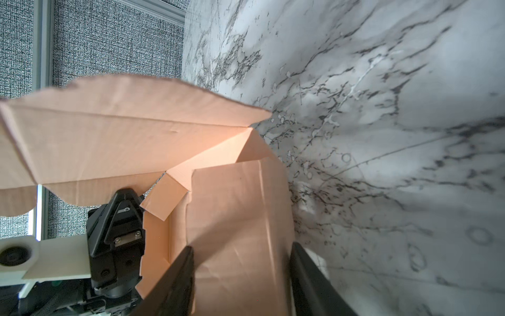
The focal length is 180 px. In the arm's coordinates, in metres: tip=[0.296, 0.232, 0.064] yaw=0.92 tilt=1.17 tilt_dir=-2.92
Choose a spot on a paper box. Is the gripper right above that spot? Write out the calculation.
Paper box: at (118, 119)
Going straight down, the gripper lands at: (246, 254)
Offset right in the picture: about 0.006 m, ignoring height (the point only appears left of the landing spot because of the viewpoint)
Offset up in the picture: about 0.058 m
Picture right, in the arm's axes = (cos(yaw), sin(yaw)) = (cos(0.92), sin(0.92)) = (0.606, 0.796)
Picture up, in the arm's axes = (-sin(yaw), cos(yaw)) = (-0.796, 0.606)
Move = offset right * picture right + offset up * picture up = 0.006 * (0.606, 0.796) + 0.058 * (-0.796, 0.606) = (-0.043, 0.040) m
New position = tip + move = (0.296, 0.232) + (-0.043, 0.040) = (0.253, 0.272) m
Distance to move = sqrt((-0.043)^2 + 0.040^2) = 0.059 m
Lined up (within 0.02 m)? 0.059 >= 0.02, so no
